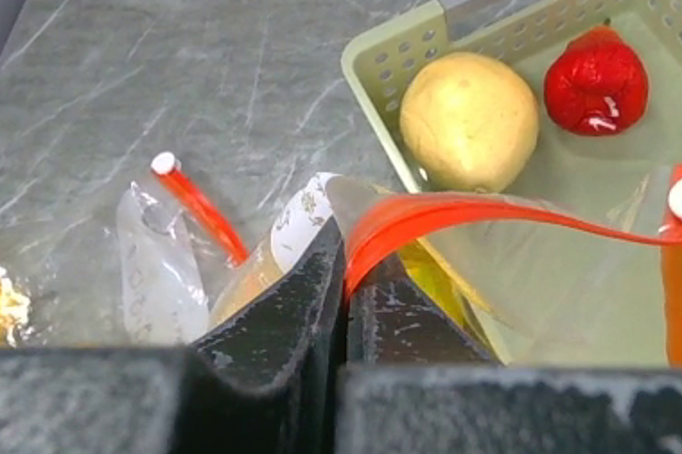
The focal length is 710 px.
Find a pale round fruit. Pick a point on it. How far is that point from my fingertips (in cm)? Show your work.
Where the fingertips would meet: at (393, 239), depth: about 14.9 cm
Pale round fruit: at (467, 108), depth: about 36.2 cm
Forward = object depth - fingertip depth = 36.2 - 14.9 = 21.3 cm
Right of the fingertips: about 4.0 cm
Down from the fingertips: about -4.0 cm
Total distance = sqrt(forward^2 + right^2 + down^2) = sqrt(21.3^2 + 4.0^2 + (-4.0)^2) = 22.0 cm
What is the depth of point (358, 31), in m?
0.48
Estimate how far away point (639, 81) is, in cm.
38.8
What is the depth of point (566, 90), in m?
0.40
